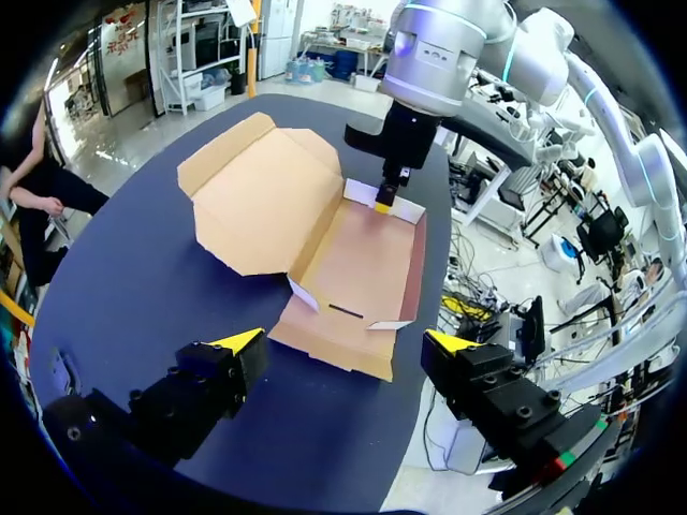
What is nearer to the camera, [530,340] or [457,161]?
[530,340]

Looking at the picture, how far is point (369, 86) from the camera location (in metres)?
3.123

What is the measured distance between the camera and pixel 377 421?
0.660 ft

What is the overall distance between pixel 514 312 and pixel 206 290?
169.7 centimetres

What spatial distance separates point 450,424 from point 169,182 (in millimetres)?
1290

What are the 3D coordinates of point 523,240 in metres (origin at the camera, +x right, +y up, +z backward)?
(1.770, 0.105, -1.747)

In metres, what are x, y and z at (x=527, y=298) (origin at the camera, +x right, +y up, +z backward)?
(1.472, -0.384, -1.367)

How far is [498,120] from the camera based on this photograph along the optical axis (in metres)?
1.371

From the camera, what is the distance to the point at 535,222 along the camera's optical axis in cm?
186.7

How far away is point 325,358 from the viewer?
20.7cm

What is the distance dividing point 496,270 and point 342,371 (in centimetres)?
166.5

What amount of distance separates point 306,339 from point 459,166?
2112mm

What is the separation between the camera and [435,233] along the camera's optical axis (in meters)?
0.379

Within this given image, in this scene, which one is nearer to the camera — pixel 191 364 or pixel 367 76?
pixel 191 364

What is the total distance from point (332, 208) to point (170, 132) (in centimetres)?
272.6

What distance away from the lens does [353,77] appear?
3.228 meters

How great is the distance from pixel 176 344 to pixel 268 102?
712mm

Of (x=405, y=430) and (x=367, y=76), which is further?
(x=367, y=76)

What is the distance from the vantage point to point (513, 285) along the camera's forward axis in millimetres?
1399

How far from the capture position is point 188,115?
77.55 inches

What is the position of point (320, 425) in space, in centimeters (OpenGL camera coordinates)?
(-2.7, -18.6, -18.9)

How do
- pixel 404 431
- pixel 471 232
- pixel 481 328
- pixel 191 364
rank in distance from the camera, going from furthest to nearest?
pixel 471 232
pixel 481 328
pixel 404 431
pixel 191 364

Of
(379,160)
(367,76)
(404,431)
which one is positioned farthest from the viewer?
(367,76)
